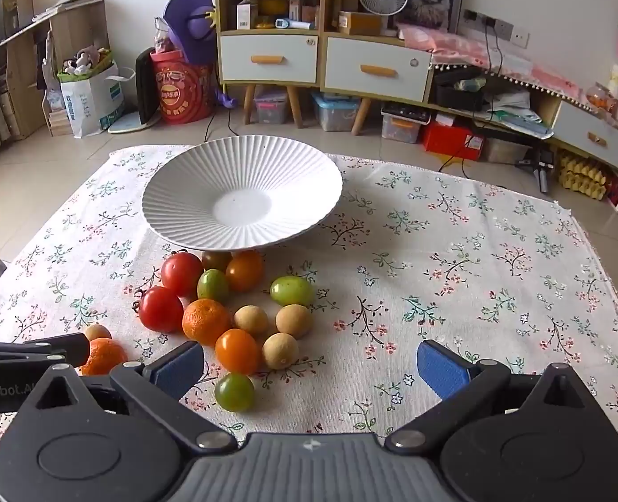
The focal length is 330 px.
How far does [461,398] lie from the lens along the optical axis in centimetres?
6.4

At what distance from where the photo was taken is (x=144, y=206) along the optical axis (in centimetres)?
28.9

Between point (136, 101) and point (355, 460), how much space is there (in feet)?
5.855

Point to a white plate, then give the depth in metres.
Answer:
(242,192), 0.362 metres

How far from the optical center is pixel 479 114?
0.987 metres

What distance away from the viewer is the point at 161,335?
0.788 feet

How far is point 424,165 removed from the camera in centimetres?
107.1

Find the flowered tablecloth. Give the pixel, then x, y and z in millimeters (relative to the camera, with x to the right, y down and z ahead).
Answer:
(468, 276), at (155, 23, 293)

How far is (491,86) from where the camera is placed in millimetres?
947

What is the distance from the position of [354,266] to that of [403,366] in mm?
103

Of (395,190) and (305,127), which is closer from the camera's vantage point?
(395,190)

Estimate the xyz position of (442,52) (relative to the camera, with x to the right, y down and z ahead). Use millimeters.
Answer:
(436, -660, 878)

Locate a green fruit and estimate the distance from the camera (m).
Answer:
[234, 391], 0.193 m

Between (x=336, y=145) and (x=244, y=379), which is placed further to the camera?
(x=336, y=145)

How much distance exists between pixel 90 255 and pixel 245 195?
186 mm

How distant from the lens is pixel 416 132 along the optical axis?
3.749 feet

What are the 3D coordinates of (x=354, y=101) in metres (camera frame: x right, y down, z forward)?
(0.168, -0.560, 1.135)

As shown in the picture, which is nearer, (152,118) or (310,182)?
(310,182)

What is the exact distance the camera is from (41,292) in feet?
0.849

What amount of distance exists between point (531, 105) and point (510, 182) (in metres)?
0.344
